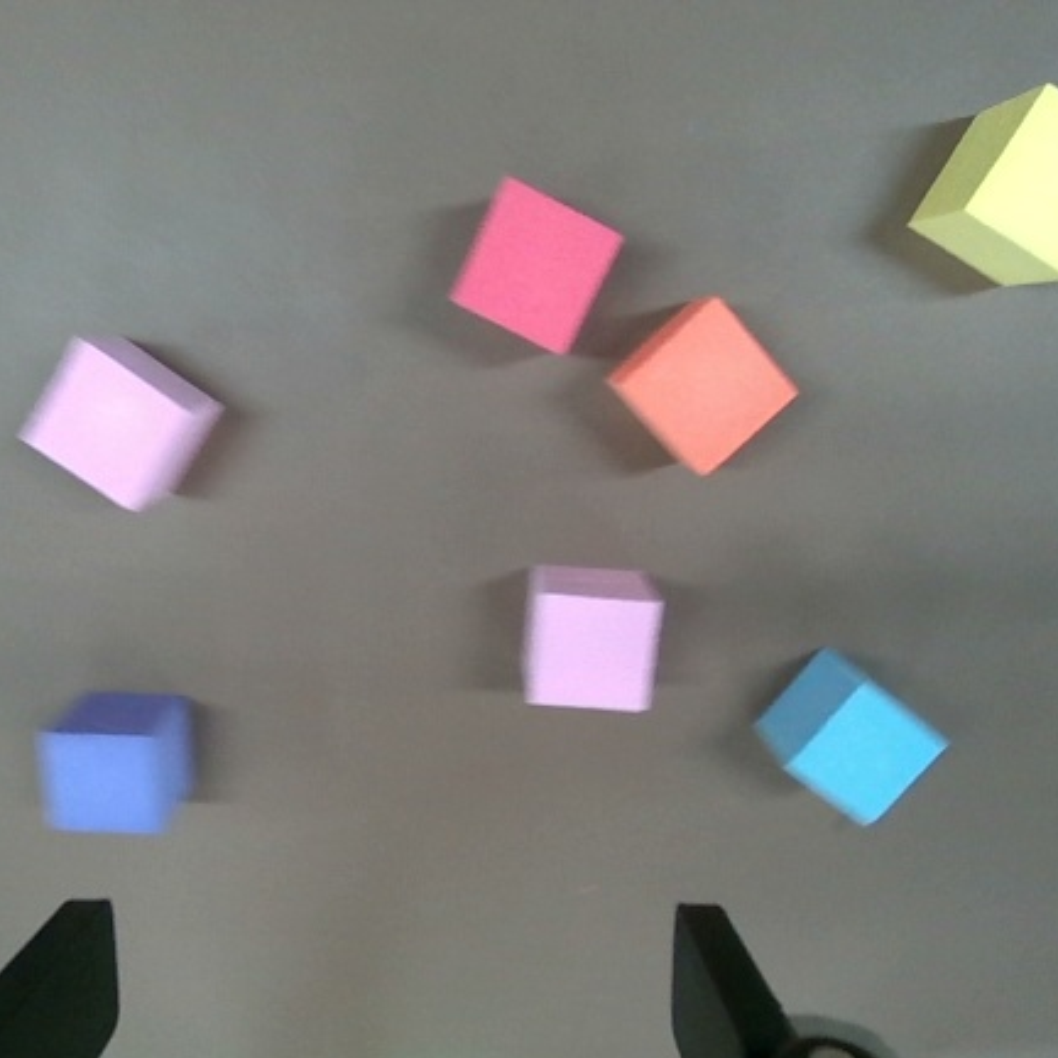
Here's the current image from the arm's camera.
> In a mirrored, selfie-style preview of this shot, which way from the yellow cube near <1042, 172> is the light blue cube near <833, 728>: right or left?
right
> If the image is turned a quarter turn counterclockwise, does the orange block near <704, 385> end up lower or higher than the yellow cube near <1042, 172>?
lower
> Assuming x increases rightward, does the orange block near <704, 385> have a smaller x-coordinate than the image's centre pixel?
no
